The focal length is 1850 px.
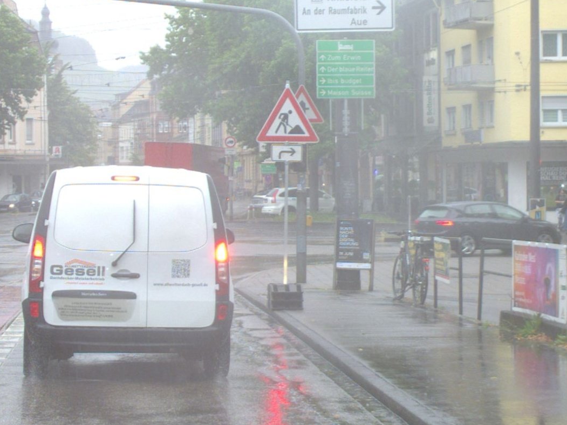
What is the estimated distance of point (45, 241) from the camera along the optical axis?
14959mm

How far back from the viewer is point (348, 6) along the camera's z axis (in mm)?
32347

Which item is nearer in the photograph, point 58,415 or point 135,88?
point 58,415

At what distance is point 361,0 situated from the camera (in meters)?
32.3

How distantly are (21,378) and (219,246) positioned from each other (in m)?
1.90

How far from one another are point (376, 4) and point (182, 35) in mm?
3439

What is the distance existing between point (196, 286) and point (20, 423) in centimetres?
176

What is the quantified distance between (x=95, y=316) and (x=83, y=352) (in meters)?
0.31

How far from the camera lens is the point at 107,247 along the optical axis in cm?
1480

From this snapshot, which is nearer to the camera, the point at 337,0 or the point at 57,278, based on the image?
the point at 57,278

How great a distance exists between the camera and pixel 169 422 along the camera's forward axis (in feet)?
48.5

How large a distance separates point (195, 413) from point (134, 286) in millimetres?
1130

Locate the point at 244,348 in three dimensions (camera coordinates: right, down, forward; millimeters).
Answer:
(-318, 1091, 14878)

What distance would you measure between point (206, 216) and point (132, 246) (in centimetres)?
65

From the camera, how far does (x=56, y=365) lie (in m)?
14.7

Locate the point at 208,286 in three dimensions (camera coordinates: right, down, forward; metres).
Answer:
(-0.60, 0.59, 14.88)

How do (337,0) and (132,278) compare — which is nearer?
(132,278)

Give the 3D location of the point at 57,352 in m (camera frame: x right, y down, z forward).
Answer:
(-1.81, 1.12, 14.86)

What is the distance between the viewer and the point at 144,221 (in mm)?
14829

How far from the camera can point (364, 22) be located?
32.4 meters

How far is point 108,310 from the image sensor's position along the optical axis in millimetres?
14751
